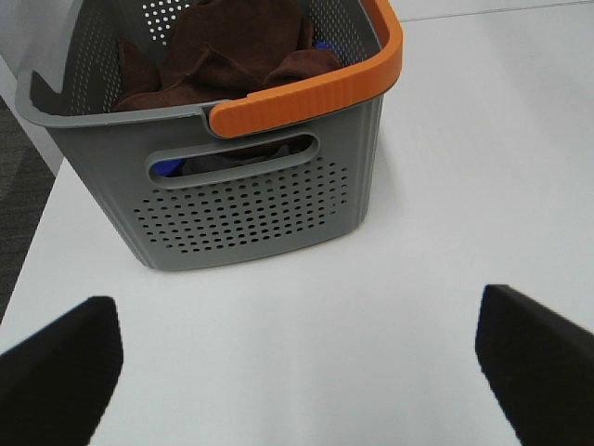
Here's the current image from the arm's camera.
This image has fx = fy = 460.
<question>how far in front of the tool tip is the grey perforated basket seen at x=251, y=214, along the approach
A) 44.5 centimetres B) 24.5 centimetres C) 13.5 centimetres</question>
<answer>B) 24.5 centimetres</answer>
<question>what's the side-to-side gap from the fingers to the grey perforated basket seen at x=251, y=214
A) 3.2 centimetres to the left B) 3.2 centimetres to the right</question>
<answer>A) 3.2 centimetres to the left</answer>
